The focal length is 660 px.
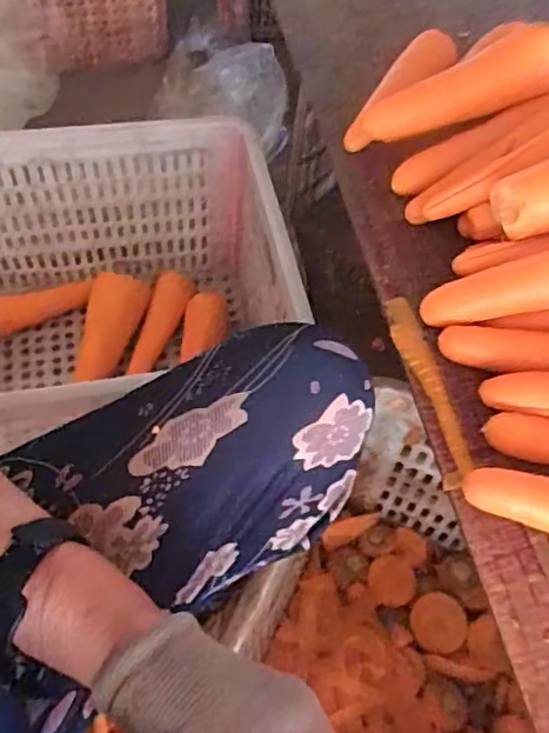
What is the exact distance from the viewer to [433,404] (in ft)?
1.71

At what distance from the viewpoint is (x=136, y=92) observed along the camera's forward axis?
1.27 meters

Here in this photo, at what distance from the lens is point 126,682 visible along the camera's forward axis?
1.000ft

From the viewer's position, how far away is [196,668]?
30.9cm

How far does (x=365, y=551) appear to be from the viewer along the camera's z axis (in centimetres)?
78.3

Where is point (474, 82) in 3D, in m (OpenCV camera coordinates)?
(0.188, -0.267, 0.615)

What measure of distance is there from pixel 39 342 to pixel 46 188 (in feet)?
0.71

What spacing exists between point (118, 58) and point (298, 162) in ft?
1.54

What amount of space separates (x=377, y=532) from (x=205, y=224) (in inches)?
18.26

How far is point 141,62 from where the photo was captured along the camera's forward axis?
3.993ft

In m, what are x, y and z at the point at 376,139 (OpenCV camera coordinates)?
(0.099, -0.220, 0.632)

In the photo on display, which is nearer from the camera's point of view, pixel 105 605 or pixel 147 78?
pixel 105 605

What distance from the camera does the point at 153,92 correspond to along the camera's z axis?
1.26 m

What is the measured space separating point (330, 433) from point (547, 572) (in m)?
0.19

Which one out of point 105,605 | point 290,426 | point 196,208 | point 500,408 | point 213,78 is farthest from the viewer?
point 213,78

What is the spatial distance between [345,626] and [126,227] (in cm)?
56.6

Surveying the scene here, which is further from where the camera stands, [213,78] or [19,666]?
[213,78]

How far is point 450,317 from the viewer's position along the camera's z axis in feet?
1.76

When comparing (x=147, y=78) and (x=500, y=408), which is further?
(x=147, y=78)

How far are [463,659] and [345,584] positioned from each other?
14.6cm

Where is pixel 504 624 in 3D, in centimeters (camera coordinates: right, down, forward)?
(15.2, 17.0, 44.2)

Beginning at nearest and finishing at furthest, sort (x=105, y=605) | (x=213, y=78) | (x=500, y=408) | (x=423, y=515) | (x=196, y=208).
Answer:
(x=105, y=605) → (x=500, y=408) → (x=423, y=515) → (x=196, y=208) → (x=213, y=78)

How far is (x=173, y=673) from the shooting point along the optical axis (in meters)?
0.31
